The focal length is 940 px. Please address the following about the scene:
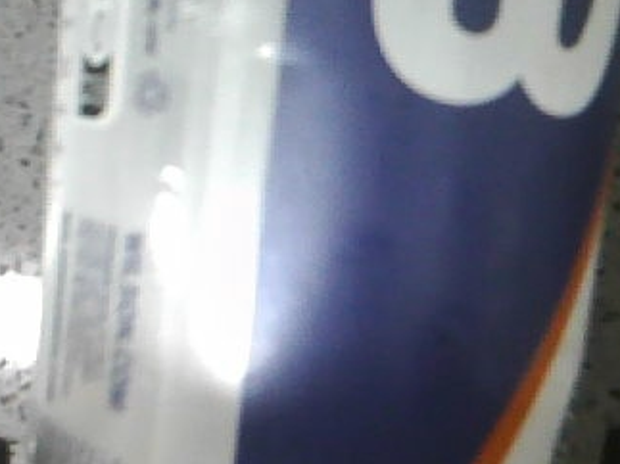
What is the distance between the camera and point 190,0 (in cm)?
9.6

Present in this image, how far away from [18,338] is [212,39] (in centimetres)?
10.4

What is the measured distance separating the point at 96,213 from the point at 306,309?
2.7 cm

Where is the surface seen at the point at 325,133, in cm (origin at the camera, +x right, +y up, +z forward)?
(0.2, 1.0, 9.3)

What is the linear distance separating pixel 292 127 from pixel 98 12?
27mm

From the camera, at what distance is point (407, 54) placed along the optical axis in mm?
93

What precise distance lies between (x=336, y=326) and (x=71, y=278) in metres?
0.033

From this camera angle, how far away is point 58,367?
0.358ft

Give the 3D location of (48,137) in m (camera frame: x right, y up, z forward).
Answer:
(-0.048, 0.018, 0.176)

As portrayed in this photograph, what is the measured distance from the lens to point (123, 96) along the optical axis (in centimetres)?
10.1

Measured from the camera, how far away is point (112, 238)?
0.102m

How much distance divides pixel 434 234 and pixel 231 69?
0.026m

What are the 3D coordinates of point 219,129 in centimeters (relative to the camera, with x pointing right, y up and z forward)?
(-0.9, 1.0, 9.5)

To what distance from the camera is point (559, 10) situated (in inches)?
3.88

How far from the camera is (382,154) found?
0.094 m

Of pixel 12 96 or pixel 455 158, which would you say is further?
pixel 12 96

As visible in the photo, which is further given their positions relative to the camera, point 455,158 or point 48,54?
point 48,54

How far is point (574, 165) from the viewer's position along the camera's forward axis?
0.342 feet

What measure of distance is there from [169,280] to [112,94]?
2.1 centimetres

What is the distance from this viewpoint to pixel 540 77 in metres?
0.099
